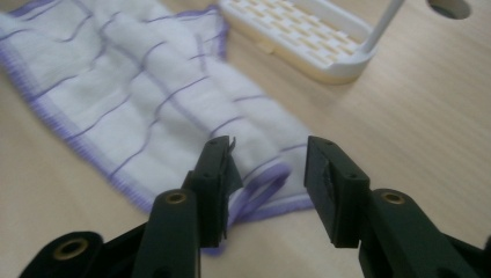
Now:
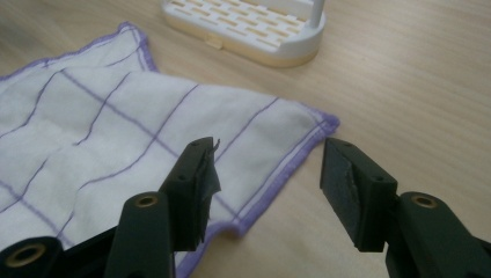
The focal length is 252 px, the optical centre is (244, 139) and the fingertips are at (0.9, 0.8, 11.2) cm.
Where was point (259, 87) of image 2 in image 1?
[303, 99]
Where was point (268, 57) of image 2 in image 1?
[316, 71]
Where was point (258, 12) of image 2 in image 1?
[311, 22]
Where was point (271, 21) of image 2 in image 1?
[323, 35]
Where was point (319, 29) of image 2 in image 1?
[370, 55]
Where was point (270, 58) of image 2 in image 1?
[318, 73]
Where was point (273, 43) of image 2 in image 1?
[323, 59]
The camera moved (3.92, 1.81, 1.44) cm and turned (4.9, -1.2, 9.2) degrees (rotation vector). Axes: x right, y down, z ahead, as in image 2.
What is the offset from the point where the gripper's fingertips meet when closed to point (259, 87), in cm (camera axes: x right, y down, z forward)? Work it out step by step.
Same point in image 1: (303, 99)
Lens distortion: small
With the camera's turn undone = (303, 99) rotated by (-4.9, 1.2, -9.2) degrees = (302, 111)
Shift in x = 302 − 259 = 43 px
Pixels from centre = 302 − 244 = 58 px
Depth = (focal length × move right − pixels from centre × move ahead) / shift = (252 × 3.92 − 58 × 1.44) / 43 = (987.84 − 83.52) / 43 = 904.32 / 43 = 21.0 cm
Right of the camera = (x − centre x) × depth / focal length = (259 − 244) × 21.0 / 252 = 1.2 cm
Down from the camera = (y − centre y) × depth / focal length = (87 − 139) × 21.0 / 252 = -4.3 cm
From the fingertips = (right, down, depth) − fingertips = (1.2, -4.3, 21.0) − (0.9, 0.8, 11.2) = (0.3, -5.1, 9.8) cm
Would closing now pinch that exact spot? no
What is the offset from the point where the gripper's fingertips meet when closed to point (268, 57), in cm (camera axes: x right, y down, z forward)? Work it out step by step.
Same point in image 1: (316, 71)
Lens distortion: small
With the camera's turn undone = (316, 71) rotated by (-4.9, 1.2, -9.2) degrees = (310, 82)
Shift in x = 310 − 268 = 42 px
Pixels from centre = 310 − 244 = 66 px
Depth = (focal length × move right − pixels from centre × move ahead) / shift = (252 × 3.92 − 66 × 1.44) / 42 = (987.84 − 95.04) / 42 = 892.8 / 42 = 21.3 cm
Right of the camera = (x − centre x) × depth / focal length = (268 − 244) × 21.3 / 252 = 2.0 cm
Down from the camera = (y − centre y) × depth / focal length = (57 − 139) × 21.3 / 252 = -6.9 cm
From the fingertips = (right, down, depth) − fingertips = (2.0, -6.9, 21.3) − (0.9, 0.8, 11.2) = (1.1, -7.7, 10.1) cm
Would closing now pinch that exact spot? no
